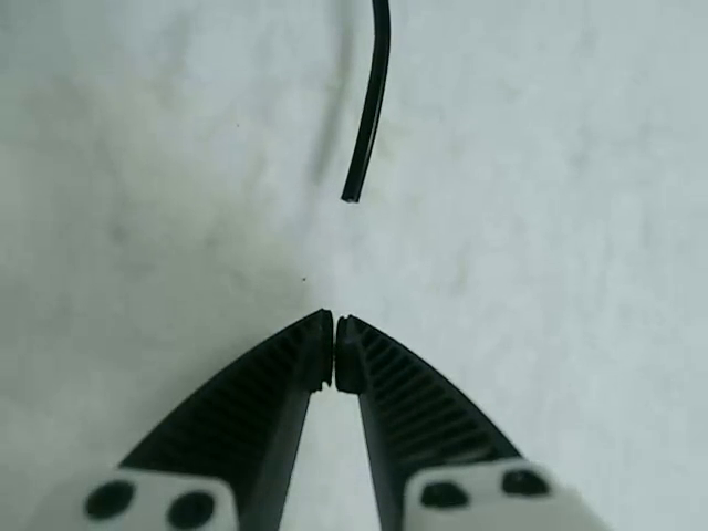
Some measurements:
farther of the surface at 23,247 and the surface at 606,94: surface at 606,94
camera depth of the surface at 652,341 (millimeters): 164
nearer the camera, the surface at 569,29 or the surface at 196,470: surface at 196,470
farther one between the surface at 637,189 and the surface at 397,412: surface at 637,189
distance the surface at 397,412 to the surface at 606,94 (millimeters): 130
